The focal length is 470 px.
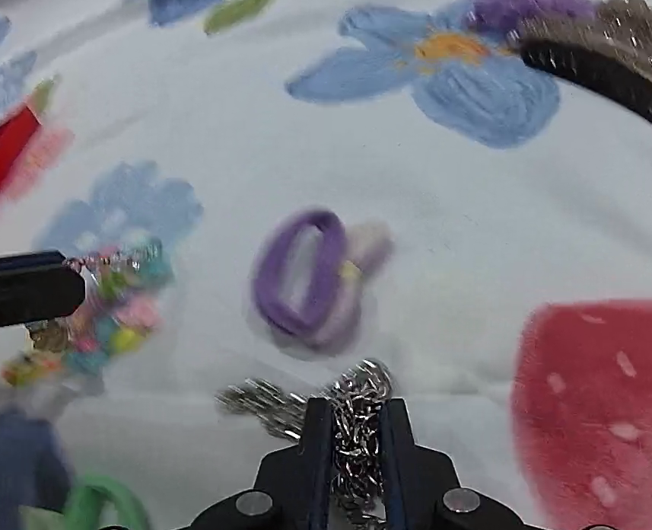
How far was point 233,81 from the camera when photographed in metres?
0.263

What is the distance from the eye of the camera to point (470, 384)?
12.3 cm

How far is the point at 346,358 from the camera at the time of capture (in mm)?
142

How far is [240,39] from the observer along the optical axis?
11.63 inches

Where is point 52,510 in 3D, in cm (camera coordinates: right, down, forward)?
(-8.9, 7.7, 11.7)

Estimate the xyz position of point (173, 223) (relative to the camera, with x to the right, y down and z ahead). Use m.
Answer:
(-0.069, -0.019, 0.204)

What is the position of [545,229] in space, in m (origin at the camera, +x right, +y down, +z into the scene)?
(0.075, -0.013, 0.149)

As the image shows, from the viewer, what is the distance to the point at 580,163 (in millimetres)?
157

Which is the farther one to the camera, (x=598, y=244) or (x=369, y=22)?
(x=369, y=22)

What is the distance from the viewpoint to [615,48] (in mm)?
165

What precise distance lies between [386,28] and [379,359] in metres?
0.213

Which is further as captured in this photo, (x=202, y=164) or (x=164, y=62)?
(x=164, y=62)

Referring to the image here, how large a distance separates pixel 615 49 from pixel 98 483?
10.24 inches

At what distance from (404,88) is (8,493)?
0.780 ft

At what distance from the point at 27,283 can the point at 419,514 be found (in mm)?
138

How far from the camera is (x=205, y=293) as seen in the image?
17.3cm

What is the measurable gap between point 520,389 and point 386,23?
9.35 inches

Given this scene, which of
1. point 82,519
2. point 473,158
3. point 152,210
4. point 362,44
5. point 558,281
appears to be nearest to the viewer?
point 82,519

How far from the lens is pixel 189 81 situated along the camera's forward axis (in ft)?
0.919

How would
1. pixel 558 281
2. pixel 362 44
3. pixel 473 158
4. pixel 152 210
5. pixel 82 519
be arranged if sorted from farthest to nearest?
pixel 362 44 > pixel 152 210 > pixel 473 158 > pixel 558 281 > pixel 82 519

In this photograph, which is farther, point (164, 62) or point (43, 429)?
point (164, 62)

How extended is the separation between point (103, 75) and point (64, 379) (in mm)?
282

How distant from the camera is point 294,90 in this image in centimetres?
23.8
